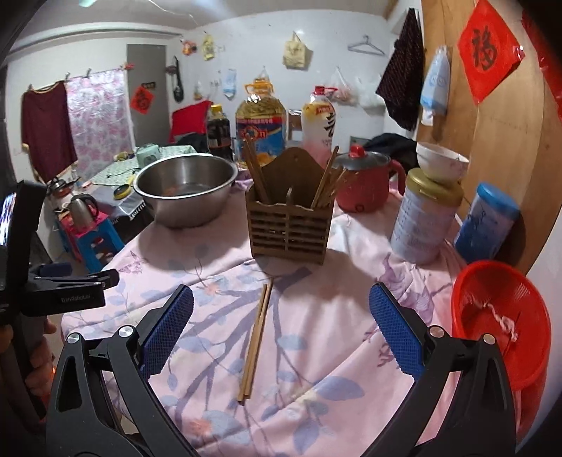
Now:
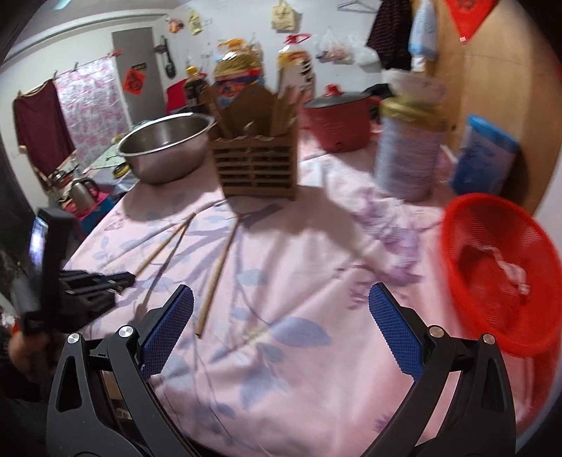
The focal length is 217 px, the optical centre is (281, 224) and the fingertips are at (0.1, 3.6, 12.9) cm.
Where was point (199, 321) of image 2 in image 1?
[246, 382]
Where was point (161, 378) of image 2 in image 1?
[215, 437]
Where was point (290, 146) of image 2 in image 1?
[327, 218]
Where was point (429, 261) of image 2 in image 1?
[438, 320]
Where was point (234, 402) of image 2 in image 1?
[290, 450]
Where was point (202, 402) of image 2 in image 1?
[261, 454]
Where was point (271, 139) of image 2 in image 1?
[311, 210]
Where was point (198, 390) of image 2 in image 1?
[256, 444]
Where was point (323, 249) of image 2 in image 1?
[352, 314]
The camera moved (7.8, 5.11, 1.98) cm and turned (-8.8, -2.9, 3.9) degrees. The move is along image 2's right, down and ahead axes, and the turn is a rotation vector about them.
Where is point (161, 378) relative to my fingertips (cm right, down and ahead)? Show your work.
Same point in image 1: (215, 437)
Lens distortion: too large to triangulate
Depth by eye ≈ 16.6 cm
Right of the camera ≈ -13.2 cm
Down from the camera ≈ 17.0 cm
Offset = (right, down, depth) − fingertips = (-13.2, 17.0, 16.6) − (0.1, 3.6, 12.9) = (-13.3, 13.4, 3.7) cm
Would the fingertips close on that exact spot? no
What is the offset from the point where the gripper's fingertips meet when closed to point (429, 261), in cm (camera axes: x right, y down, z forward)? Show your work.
Same point in image 1: (438, 320)
Lens distortion: too large to triangulate
Depth by eye ≈ 24.9 cm
Right of the camera ≈ 20.8 cm
Down from the camera ≈ 5.1 cm
Offset = (right, down, depth) − fingertips = (20.8, 5.1, 24.9) − (0.1, 3.6, 12.9) = (20.7, 1.5, 12.0) cm
Would the fingertips close on that exact spot? no
